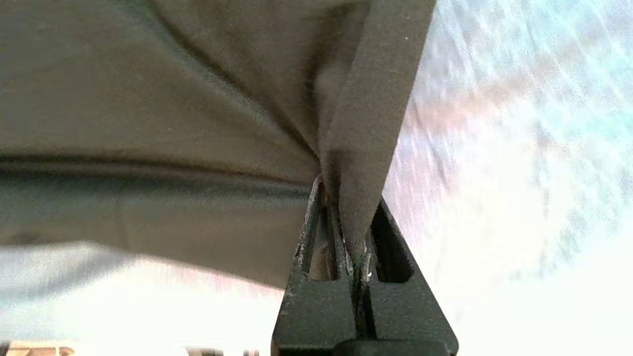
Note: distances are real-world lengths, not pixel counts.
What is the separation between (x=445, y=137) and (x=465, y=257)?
62 mm

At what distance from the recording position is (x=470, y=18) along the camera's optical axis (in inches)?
3.93

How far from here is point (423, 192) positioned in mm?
132

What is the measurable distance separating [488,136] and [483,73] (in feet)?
0.076

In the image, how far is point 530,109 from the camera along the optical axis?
0.111 metres

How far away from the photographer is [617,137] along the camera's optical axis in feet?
0.370

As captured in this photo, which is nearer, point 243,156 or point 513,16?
point 513,16

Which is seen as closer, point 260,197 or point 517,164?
point 517,164

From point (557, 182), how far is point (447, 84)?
6.0 cm

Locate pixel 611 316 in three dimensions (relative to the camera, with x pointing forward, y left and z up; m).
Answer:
(0.163, -0.152, -0.071)

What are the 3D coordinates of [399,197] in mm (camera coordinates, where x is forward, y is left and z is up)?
(134, -34, -8)

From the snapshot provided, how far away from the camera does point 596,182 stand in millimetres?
121

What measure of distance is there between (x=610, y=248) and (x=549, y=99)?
79 mm

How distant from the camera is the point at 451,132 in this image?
118 mm

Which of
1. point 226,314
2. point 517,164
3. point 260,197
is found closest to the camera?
point 517,164

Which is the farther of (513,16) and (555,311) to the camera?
(555,311)

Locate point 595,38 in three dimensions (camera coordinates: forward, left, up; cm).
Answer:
(9.9, -8.7, 4.4)

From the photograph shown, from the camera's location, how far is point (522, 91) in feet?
0.357

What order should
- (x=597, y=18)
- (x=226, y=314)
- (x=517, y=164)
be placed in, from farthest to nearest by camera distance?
(x=226, y=314), (x=517, y=164), (x=597, y=18)

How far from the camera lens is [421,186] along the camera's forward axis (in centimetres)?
13.0

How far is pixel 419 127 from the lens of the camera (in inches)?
4.69

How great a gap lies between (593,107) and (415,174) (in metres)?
0.064

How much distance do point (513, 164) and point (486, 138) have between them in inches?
0.62
